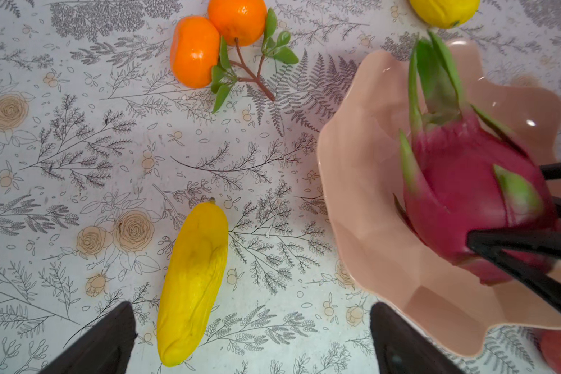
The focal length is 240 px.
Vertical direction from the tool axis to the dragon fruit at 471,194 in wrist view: up
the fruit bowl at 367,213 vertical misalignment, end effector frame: down: 5.4cm
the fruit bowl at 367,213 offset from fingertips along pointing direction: 14.1cm
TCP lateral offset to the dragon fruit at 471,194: right: 13.6cm
